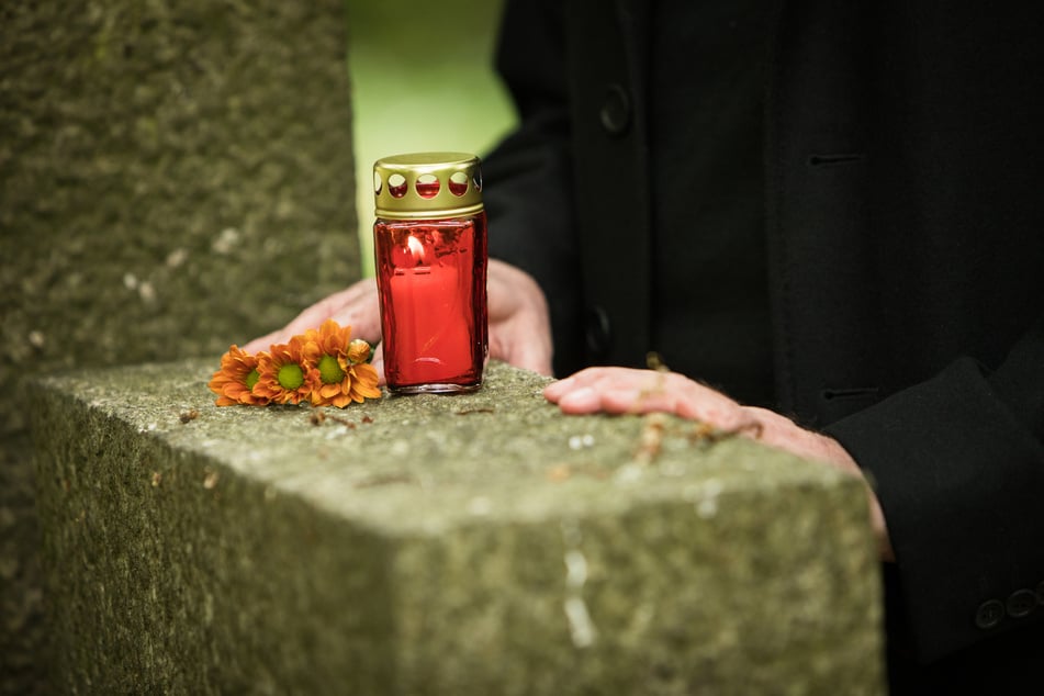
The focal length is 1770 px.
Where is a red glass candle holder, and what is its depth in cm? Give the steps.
Position in the image: (430, 271)
Endpoints: (426, 153), (437, 390)
Span in pixels = √((437 − 426)² + (390 − 153)²) = 237 px
True span ≈ 12.3 cm
Depth = focal length × true span / span in pixels = 1770 × 12.3 / 237 = 91.9 cm
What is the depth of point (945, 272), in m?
1.01
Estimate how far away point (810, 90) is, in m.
1.04
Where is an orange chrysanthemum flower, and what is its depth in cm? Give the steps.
Position in the image: (339, 366)
Endpoints: (323, 322), (357, 402)
Span in pixels = √((357 − 323)² + (402 − 322)²) = 87 px
True span ≈ 4.6 cm
Depth = focal length × true span / span in pixels = 1770 × 4.6 / 87 = 93.6 cm
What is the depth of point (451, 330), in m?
0.93
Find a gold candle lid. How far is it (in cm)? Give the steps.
Position in the image: (427, 186)
Endpoints: (373, 188), (481, 183)
Span in pixels = √((481 − 373)² + (188 − 183)²) = 108 px
True span ≈ 5.5 cm
Depth = focal length × true span / span in pixels = 1770 × 5.5 / 108 = 90.1 cm
